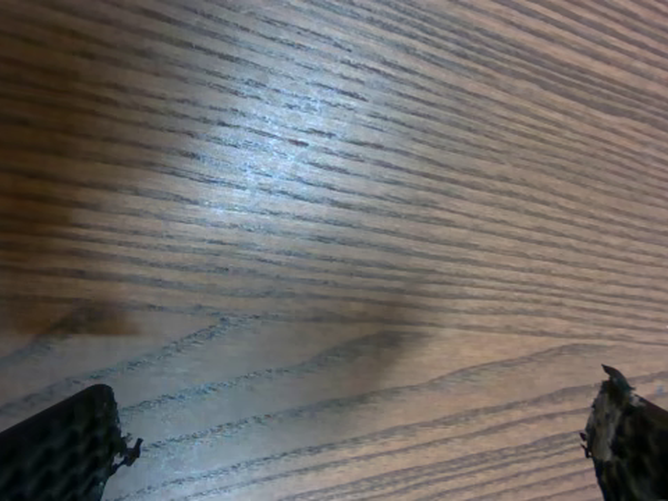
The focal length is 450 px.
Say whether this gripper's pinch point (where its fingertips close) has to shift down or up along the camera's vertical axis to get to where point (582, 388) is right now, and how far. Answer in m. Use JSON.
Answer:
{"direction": "down", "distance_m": 0.021}

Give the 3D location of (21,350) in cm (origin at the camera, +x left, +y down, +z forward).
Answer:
(7.2, 2.3, 10.4)

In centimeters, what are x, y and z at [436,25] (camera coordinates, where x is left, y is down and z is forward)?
(-2.7, -5.9, 11.9)

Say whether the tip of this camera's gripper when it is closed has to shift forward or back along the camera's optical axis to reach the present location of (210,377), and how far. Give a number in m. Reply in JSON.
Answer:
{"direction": "forward", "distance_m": 0.027}

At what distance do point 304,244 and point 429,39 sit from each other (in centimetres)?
6.4

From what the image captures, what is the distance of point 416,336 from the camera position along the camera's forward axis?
14.2 centimetres

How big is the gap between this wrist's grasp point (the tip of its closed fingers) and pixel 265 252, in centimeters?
4.5

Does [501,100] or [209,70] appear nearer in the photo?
[209,70]

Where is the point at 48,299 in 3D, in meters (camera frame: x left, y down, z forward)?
(0.066, 0.011, 0.104)

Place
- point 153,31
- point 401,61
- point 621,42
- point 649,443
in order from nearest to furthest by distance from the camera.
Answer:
point 649,443 → point 153,31 → point 401,61 → point 621,42

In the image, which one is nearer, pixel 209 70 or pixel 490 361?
pixel 209 70

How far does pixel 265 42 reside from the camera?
4.16 inches

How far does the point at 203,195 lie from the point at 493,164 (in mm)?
84

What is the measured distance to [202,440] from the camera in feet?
0.412

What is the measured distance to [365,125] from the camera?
0.119 meters

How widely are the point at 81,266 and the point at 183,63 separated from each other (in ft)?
0.170

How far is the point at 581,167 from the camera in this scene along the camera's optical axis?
0.147 metres

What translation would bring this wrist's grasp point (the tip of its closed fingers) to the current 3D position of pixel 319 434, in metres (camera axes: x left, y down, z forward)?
(0.005, 0.023, 0.043)

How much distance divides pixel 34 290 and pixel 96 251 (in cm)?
1.6

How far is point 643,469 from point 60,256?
0.395 feet

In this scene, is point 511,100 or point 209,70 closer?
point 209,70

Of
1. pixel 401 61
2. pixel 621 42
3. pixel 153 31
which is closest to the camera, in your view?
pixel 153 31

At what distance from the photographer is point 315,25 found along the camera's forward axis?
109 mm

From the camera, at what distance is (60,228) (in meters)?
0.101

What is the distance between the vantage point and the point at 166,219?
0.356ft

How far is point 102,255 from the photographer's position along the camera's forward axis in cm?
10.5

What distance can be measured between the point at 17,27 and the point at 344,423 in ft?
0.423
